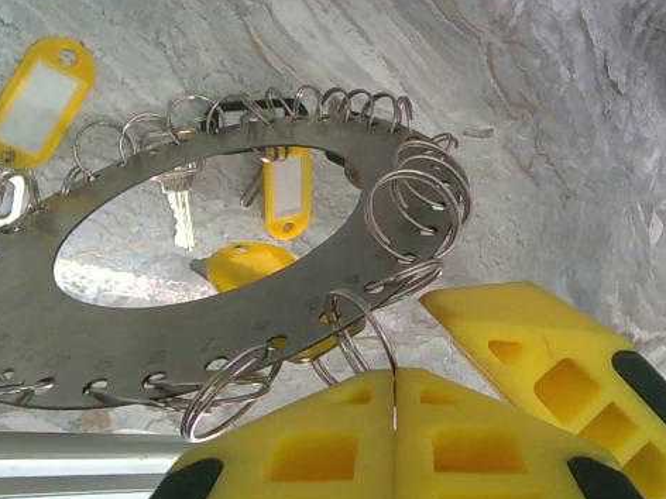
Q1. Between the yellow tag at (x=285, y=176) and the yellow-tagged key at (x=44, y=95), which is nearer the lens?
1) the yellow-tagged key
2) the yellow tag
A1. 1

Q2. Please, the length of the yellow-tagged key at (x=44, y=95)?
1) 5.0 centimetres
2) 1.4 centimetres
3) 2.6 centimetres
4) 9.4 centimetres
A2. 1

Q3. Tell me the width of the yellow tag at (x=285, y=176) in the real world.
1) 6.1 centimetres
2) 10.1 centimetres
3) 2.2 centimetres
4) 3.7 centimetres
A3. 3

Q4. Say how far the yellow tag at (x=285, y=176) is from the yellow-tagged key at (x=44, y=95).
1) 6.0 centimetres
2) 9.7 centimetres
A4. 2

